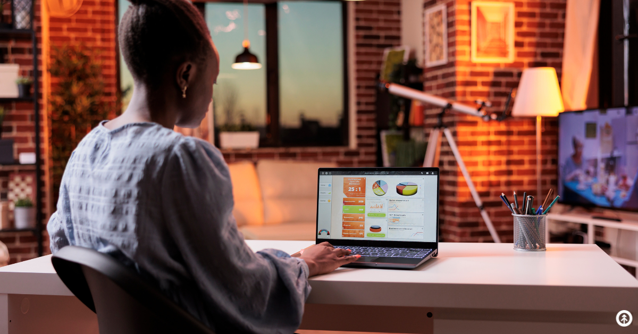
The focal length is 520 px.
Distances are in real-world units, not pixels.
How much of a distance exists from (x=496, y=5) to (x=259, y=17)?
2.57m

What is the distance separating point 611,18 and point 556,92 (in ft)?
2.28

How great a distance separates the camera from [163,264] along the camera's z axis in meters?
0.86

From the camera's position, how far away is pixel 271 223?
4184 millimetres

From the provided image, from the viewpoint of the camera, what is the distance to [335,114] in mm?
5688

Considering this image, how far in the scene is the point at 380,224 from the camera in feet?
4.83

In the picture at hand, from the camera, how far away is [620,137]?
10.3ft

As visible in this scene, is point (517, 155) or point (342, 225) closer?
point (342, 225)

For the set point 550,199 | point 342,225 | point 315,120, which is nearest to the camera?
point 342,225

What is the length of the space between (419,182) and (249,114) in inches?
166

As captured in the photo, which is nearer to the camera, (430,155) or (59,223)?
(59,223)

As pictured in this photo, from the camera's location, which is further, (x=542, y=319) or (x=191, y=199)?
(x=542, y=319)

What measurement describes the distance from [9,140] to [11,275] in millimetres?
3012

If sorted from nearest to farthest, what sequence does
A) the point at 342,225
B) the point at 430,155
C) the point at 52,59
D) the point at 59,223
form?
the point at 59,223
the point at 342,225
the point at 430,155
the point at 52,59

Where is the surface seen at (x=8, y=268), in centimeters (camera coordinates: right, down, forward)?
(-77, 25, 130)

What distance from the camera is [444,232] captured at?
410 centimetres

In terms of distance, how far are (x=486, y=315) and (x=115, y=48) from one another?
497 cm

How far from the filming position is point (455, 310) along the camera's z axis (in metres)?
1.16

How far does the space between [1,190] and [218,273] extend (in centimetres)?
382

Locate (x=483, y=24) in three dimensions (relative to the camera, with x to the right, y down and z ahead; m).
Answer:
(1.21, -1.05, 3.83)

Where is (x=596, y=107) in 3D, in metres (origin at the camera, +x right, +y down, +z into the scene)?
(1.98, -0.42, 3.71)

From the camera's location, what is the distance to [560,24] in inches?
158

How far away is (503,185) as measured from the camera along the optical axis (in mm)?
3943
